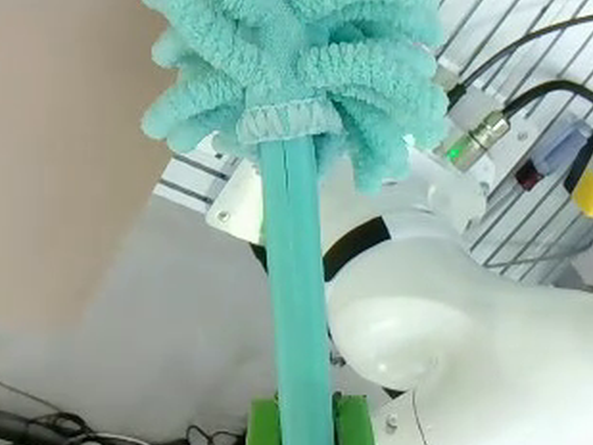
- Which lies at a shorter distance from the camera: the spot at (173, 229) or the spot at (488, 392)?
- The spot at (488, 392) is closer to the camera.
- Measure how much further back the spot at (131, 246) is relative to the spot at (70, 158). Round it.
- By about 114 centimeters.
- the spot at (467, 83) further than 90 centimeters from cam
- Nope.
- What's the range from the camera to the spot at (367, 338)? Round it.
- The depth is 43 centimeters.
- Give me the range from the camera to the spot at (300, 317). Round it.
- The spot at (300, 317) sits about 12 centimeters away.
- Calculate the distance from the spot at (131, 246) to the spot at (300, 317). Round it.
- roughly 152 centimeters
